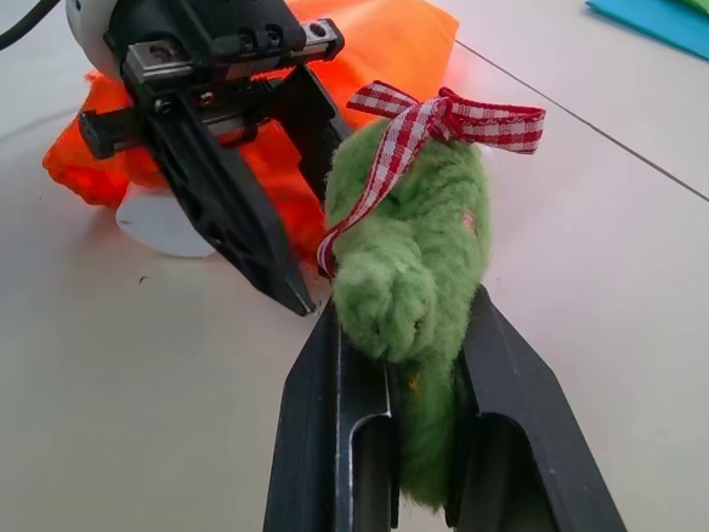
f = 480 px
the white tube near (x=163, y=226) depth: 7.5in.
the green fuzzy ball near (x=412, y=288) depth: 2.4in.
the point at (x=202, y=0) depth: 5.1in.
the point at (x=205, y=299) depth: 6.7in.
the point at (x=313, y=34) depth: 6.2in.
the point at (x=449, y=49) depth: 10.7in.
